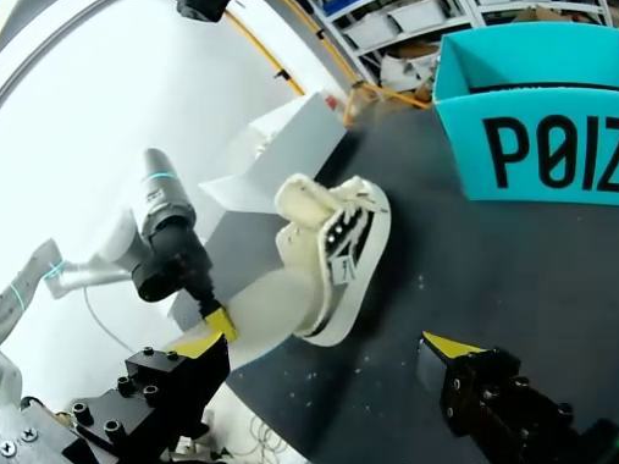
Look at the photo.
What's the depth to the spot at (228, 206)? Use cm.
It's roughly 81.3 centimeters from the lens.
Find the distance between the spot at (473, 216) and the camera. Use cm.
About 28.6 centimeters.
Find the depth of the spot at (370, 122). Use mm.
The depth is 607 millimeters.
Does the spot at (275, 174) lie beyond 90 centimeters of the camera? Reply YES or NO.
NO.
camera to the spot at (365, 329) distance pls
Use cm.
The spot at (365, 329) sits about 29.8 centimeters away.
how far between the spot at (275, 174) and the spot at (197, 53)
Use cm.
They're about 171.5 centimeters apart.
